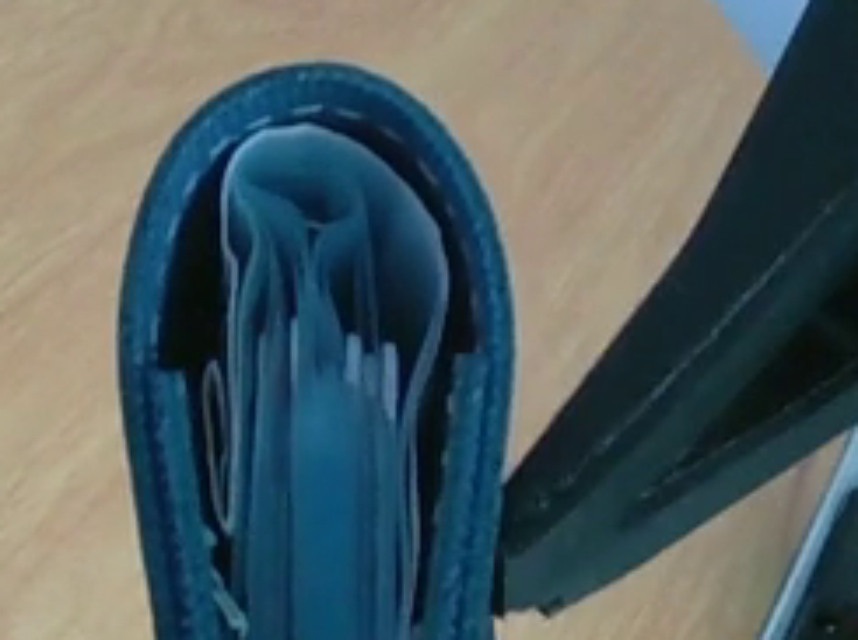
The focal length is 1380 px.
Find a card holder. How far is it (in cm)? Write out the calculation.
Pixel: (313, 333)
Endpoints: (155, 615), (488, 615)
Size in the image = 488 − 155 = 333 px
Real size ≈ 1.7 cm
Depth = focal length × real size / size in the image = 1380 × 1.7 / 333 = 7.0 cm
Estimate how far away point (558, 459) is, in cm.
11.8
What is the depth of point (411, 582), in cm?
7.1
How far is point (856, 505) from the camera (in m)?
0.638
